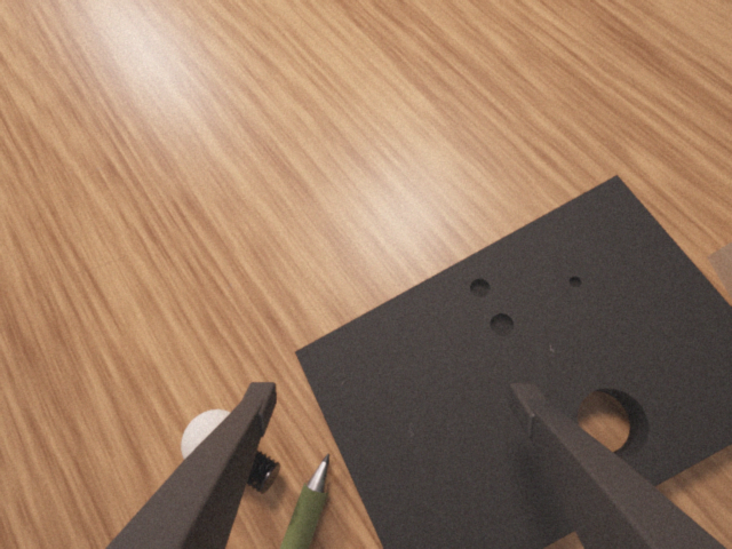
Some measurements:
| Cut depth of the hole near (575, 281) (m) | 0.003 metres |
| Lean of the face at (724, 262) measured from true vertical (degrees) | 0° |
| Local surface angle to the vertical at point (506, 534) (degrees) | 90° |
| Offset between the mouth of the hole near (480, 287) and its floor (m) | 0.004 metres |
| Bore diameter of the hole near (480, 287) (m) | 0.008 metres |
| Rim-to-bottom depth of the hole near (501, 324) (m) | 0.004 metres |
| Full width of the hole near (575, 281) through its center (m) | 0.005 metres |
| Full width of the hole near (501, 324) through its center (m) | 0.010 metres |
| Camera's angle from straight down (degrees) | 20° |
